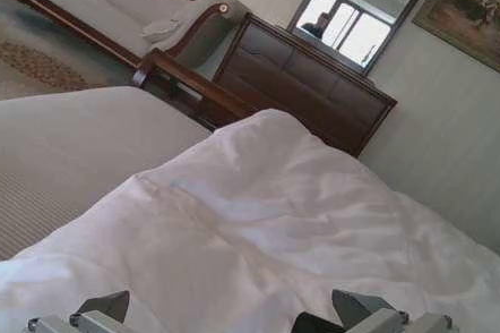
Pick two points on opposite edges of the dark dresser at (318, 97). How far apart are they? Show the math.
Physical size ≈ 112.5 cm
Edges: (230, 48), (375, 129)
Size in the image = √((375 - 230)² + (129 - 48)²) = 166 px
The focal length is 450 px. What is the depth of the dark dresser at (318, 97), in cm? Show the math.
Depth = focal length · physical size / size in the image = 450 · 112.5 / 166 = 305.0 cm
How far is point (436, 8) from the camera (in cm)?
310.4
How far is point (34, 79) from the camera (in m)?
2.428
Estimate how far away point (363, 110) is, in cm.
295.4
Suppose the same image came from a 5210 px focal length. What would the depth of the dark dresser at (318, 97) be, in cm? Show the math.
Depth = focal length · physical size / size in the image = 5210 · 112.5 / 166 = 3530.9 cm
